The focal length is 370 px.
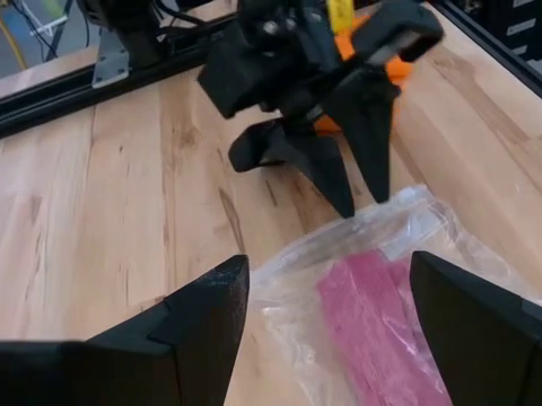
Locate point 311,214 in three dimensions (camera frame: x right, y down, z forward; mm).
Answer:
(34, 10, 307)

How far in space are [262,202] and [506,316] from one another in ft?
0.89

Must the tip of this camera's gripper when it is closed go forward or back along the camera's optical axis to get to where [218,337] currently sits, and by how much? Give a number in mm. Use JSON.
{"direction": "back", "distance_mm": 31}

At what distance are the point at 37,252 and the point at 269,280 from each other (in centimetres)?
24.3

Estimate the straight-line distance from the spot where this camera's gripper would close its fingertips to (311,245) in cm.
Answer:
18.2

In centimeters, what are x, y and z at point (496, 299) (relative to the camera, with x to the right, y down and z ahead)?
(4.6, 2.0, 7.0)

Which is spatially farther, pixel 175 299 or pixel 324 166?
pixel 324 166

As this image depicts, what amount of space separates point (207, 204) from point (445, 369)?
284 mm

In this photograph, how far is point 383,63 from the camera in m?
0.23

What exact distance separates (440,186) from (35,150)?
48.2 cm

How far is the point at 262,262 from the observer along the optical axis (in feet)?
0.96

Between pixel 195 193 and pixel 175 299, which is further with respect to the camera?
pixel 195 193

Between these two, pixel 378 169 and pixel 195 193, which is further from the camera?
pixel 195 193

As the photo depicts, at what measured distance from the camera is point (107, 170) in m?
0.42

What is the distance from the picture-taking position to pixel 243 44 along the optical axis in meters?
0.21

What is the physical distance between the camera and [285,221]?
310mm

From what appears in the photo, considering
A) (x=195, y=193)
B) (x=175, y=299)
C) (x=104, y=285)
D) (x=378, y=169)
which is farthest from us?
(x=195, y=193)

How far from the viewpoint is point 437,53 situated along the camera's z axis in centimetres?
38.8

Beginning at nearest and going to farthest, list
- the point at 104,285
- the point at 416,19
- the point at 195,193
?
1. the point at 416,19
2. the point at 104,285
3. the point at 195,193

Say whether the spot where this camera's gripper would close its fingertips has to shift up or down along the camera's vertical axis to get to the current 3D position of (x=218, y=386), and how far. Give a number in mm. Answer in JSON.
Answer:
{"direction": "down", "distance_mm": 19}

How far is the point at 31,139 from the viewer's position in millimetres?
505

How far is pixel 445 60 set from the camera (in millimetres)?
377

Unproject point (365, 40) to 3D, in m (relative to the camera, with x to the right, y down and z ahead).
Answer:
(0.053, -0.091, 0.201)

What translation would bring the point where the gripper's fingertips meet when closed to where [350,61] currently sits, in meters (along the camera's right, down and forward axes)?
(0.029, -0.106, 0.111)

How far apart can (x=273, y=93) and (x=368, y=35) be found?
79mm

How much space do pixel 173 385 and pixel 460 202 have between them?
0.892ft

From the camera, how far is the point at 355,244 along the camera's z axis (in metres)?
0.28
